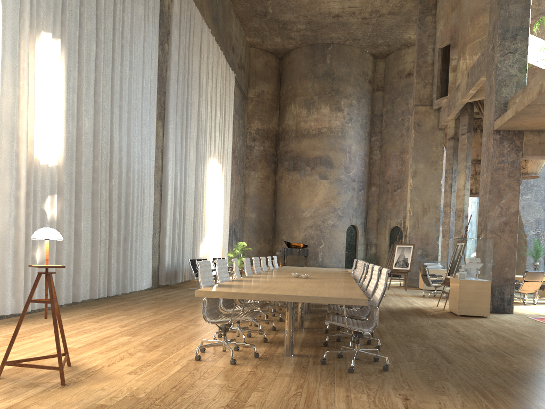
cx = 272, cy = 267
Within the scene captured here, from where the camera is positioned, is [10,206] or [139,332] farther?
[10,206]

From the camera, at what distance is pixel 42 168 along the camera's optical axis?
7391 millimetres

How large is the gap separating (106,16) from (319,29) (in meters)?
15.2

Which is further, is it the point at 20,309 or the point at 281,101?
the point at 281,101

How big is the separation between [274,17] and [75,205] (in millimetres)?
16488

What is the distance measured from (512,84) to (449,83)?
6652 millimetres

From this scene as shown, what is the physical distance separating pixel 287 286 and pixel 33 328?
3.53 meters

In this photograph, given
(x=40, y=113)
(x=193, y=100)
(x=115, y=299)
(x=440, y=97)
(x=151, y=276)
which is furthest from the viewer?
(x=440, y=97)

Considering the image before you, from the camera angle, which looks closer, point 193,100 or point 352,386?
point 352,386

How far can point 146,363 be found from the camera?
4.60 m

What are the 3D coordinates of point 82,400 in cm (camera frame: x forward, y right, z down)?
(347, -141, 98)

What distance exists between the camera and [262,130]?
24.7 meters

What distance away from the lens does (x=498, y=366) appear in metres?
5.06

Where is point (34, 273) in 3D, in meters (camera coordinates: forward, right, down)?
(7.27, -3.70, 0.10)

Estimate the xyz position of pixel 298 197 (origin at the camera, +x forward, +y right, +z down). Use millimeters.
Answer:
(24035, 1354, -3619)

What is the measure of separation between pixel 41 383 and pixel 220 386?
1.46m

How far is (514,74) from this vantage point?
9747 mm

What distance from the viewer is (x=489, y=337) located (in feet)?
22.6

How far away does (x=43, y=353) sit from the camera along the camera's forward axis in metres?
4.85

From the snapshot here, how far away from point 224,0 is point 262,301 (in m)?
16.6

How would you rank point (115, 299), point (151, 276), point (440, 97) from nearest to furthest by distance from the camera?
1. point (115, 299)
2. point (151, 276)
3. point (440, 97)

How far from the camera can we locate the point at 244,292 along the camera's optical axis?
4.35m

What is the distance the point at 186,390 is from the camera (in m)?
3.81
